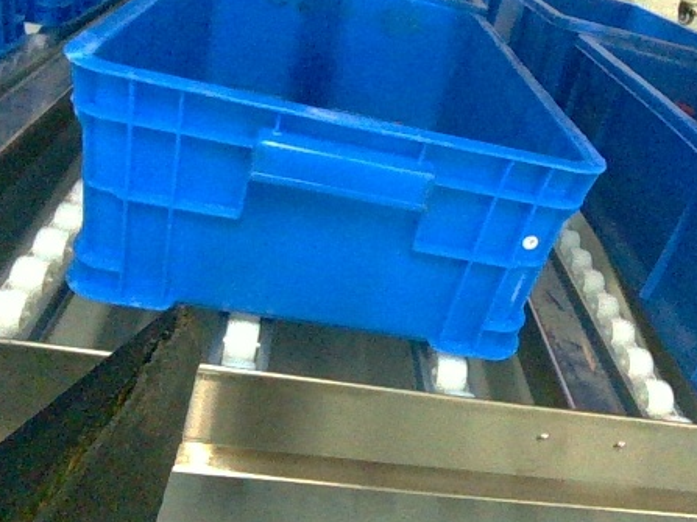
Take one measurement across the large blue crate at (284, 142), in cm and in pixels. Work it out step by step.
Physical size ≈ 29.7 cm
Endpoints: (77, 111), (589, 188)
Apparent size = sqrt((589 - 77)^2 + (188 - 111)^2) = 518 px
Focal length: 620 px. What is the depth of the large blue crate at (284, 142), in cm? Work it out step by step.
Depth = focal length * physical size / apparent size = 620 * 29.7 / 518 = 35.5 cm
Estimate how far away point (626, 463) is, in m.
0.430
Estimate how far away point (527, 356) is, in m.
0.464
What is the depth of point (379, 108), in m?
0.785
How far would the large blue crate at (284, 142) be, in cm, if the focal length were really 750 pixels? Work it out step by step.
Depth = focal length * physical size / apparent size = 750 * 29.7 / 518 = 43.0 cm
